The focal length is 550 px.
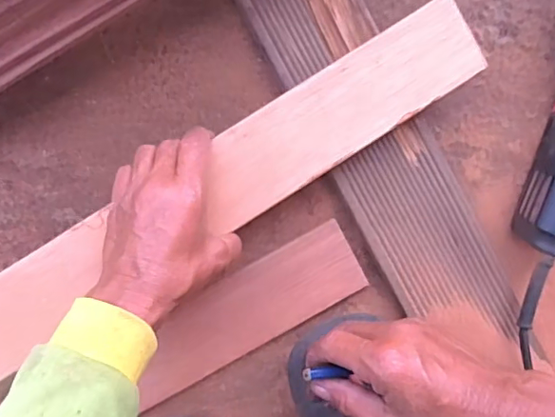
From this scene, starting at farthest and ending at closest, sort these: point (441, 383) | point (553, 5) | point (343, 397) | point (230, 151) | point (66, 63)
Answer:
1. point (553, 5)
2. point (66, 63)
3. point (230, 151)
4. point (343, 397)
5. point (441, 383)

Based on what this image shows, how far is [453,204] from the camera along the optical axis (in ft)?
1.54

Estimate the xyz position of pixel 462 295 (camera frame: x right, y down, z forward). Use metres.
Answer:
(0.156, 0.074, 0.471)

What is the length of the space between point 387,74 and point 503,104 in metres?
0.14

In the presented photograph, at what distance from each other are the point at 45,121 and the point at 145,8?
123 mm

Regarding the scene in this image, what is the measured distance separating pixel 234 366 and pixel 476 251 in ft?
0.75

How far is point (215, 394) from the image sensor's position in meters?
0.47

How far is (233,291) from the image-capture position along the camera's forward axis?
449 mm

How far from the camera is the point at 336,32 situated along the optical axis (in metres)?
0.46

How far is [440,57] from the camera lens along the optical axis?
16.78 inches

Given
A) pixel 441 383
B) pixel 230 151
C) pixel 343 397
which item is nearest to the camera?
pixel 441 383

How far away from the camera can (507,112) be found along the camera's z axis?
0.49 m

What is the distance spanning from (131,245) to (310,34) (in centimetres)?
23.1

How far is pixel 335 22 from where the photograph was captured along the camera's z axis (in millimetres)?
457

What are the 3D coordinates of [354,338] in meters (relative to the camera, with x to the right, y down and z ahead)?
(0.046, 0.078, 0.327)

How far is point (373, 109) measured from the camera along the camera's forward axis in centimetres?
41.8

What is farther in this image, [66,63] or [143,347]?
[66,63]

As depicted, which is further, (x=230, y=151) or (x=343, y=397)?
(x=230, y=151)

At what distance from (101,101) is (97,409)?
0.26 metres

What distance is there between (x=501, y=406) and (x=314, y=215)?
22.2 cm

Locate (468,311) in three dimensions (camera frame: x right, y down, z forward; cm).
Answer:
(16.2, 8.8, 47.0)

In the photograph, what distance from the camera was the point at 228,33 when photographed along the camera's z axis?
0.46m
